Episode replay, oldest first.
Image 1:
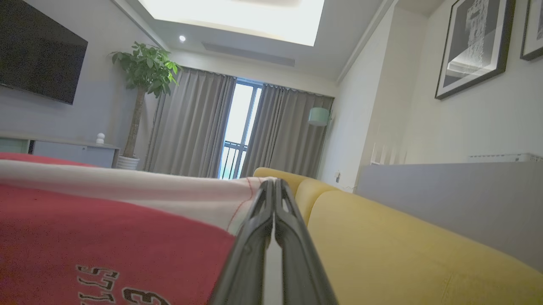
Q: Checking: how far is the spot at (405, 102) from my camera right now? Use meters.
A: 1.56
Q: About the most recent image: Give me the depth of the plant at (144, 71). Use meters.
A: 2.77
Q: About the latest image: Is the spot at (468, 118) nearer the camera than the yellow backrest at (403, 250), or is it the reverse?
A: yellow backrest at (403, 250)
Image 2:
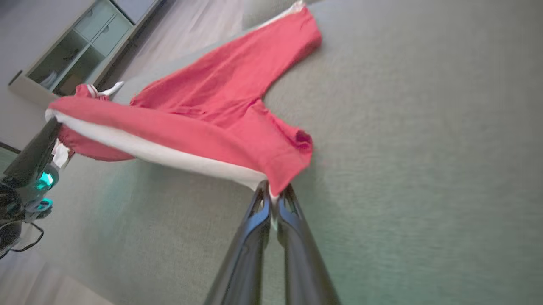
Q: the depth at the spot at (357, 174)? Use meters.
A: 0.18
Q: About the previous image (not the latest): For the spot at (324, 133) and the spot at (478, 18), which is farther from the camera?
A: spot at (324, 133)
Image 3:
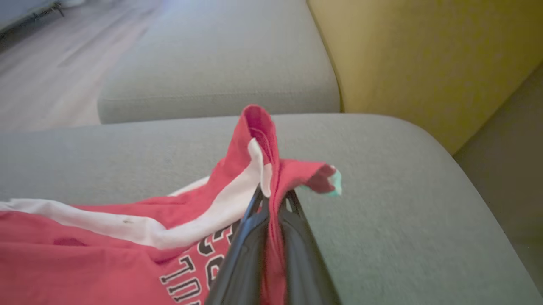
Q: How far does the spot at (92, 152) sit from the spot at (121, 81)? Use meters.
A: 0.26
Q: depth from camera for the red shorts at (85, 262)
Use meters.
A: 0.16
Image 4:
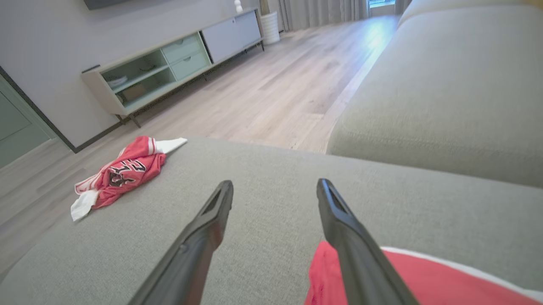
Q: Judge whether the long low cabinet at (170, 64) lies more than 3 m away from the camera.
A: nope
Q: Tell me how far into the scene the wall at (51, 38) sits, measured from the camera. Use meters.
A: 1.45
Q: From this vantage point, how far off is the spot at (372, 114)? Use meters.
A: 0.46
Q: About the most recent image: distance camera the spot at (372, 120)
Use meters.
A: 0.45
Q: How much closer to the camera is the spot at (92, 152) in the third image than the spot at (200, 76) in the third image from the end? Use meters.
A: 0.05
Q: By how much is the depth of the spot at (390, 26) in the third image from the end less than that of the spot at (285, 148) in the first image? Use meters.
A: 3.36
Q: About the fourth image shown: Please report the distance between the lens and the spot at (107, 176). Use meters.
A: 0.40
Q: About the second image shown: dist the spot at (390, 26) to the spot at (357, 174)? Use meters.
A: 0.19
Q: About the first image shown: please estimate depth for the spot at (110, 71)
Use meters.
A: 2.64
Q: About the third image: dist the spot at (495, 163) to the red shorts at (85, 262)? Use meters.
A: 0.70
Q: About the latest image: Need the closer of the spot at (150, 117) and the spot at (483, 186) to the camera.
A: spot at (483, 186)
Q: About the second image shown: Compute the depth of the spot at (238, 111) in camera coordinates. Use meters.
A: 0.26
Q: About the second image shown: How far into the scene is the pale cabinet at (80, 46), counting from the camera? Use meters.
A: 1.70
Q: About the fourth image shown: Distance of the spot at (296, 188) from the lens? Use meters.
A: 0.31
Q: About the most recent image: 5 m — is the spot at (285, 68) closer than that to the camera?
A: yep
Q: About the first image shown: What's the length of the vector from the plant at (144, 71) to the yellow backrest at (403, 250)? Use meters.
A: 3.40
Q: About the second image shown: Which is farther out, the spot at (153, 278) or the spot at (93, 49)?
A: spot at (93, 49)
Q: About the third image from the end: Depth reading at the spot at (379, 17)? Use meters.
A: 0.25
